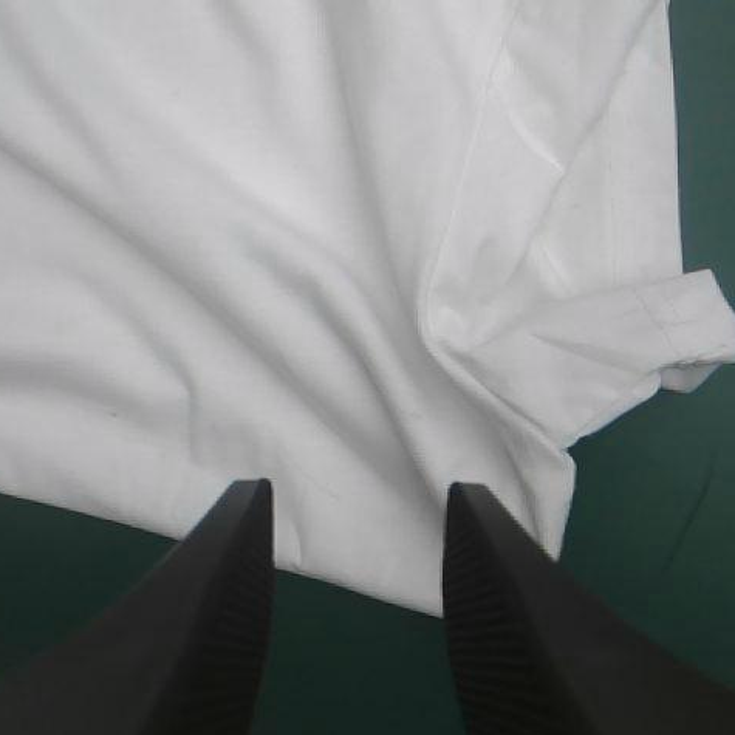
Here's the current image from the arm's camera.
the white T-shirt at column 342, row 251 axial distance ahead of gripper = 16 centimetres.
